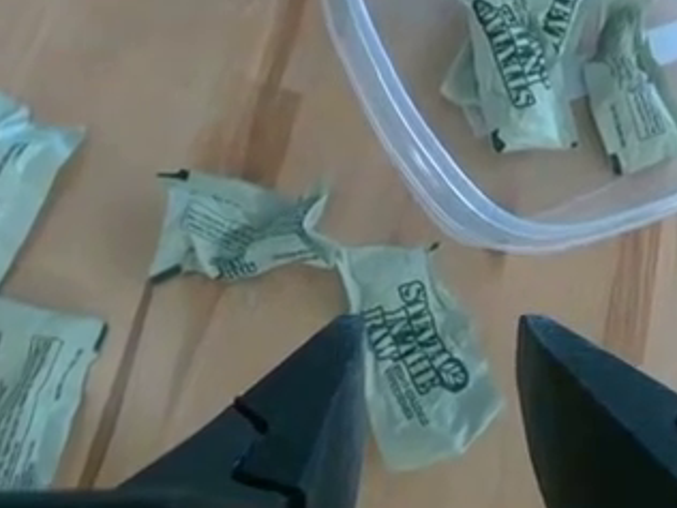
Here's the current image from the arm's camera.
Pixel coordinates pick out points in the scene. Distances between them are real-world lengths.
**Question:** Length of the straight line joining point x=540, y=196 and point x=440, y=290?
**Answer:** I get 0.042 m.

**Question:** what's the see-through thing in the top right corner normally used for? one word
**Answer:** storage

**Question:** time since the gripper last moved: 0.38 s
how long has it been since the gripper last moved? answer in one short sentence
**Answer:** it's been 0.38 s since the gripper last moved.

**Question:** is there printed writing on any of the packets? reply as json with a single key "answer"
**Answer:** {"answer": "yes"}

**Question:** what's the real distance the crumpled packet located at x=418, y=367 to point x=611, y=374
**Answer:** About 0.089 m, straight-line.

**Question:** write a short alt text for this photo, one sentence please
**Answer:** a dark gripper reaches over small pale green packets on a wooden surface, with more packets in a clear plastic tub.

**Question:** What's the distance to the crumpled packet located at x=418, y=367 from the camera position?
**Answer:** About 0.171 m.

